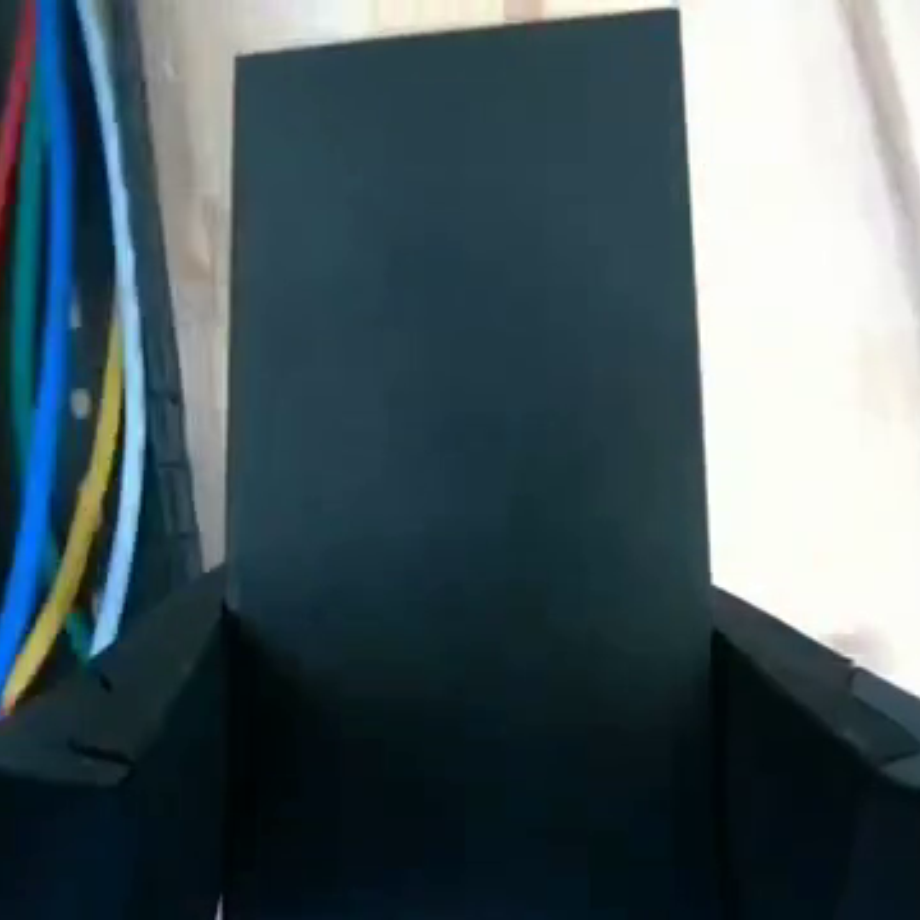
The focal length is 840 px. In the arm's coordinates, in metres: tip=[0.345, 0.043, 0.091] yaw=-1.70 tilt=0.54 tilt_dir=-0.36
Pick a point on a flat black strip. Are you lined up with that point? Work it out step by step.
Flat black strip: at (456, 384)
Where the gripper would land: (457, 600)
Offset right in the picture ≈ -0.008 m
Offset up in the picture ≈ 0.020 m
Picture right, in the arm's axes = (cos(yaw), sin(yaw)) = (cos(-1.70), sin(-1.70)) = (-0.129, -0.992)
Picture up, in the arm's axes = (-sin(yaw), cos(yaw)) = (0.992, -0.129)
Move = offset right × picture right + offset up × picture up = -0.008 × (-0.129, -0.992) + 0.020 × (0.992, -0.129) = (0.021, 0.005) m
Goal = tip + move = (0.345, 0.043) + (0.021, 0.005) = (0.366, 0.048) m
Length of the move = √(0.021² + 0.005²) = 0.022 m
Lined up (within 0.02 m)? 0.022 ≥ 0.02, so no
